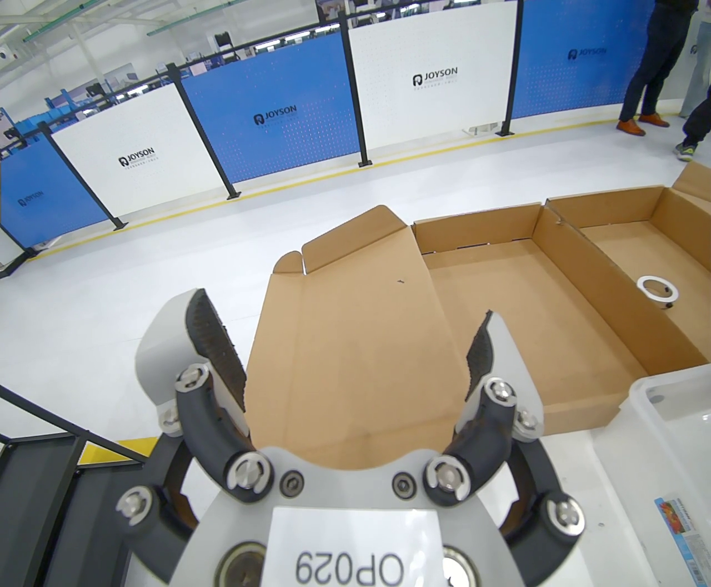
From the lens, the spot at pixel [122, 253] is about 2.5 metres away.
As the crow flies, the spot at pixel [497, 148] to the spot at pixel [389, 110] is 1.1 metres.
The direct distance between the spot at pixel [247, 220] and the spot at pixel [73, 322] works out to 1.6 metres.
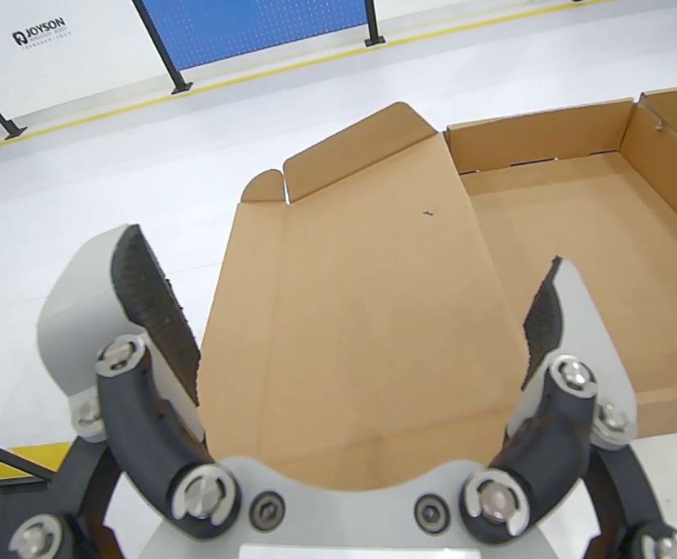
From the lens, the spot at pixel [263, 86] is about 2.5 metres away.
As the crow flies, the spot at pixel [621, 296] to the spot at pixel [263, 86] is 2.7 metres.
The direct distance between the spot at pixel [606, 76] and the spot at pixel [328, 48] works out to 1.8 metres.
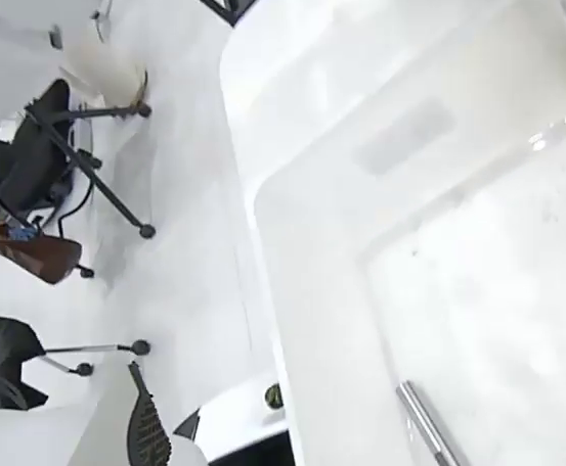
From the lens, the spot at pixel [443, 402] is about 0.3 metres away.
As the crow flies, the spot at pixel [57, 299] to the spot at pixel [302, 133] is 2.6 metres.
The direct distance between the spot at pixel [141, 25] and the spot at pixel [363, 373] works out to 3.0 metres.
